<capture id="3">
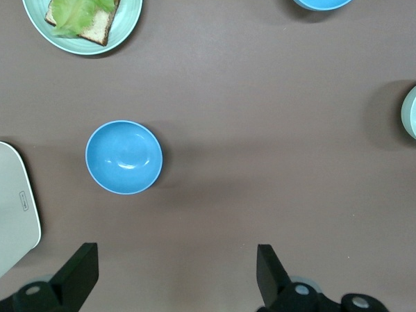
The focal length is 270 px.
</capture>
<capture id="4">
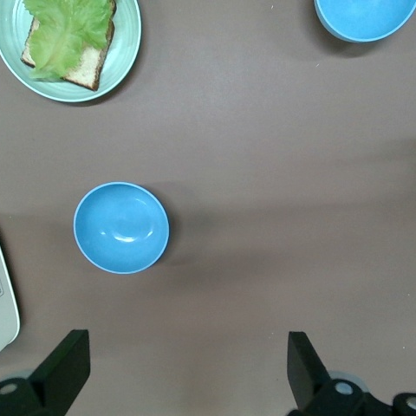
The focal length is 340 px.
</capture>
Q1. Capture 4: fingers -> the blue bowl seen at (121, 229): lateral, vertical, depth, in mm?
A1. 126 to the left, 5 up and 346 forward

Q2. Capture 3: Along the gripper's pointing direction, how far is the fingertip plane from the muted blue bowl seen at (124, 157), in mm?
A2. 344

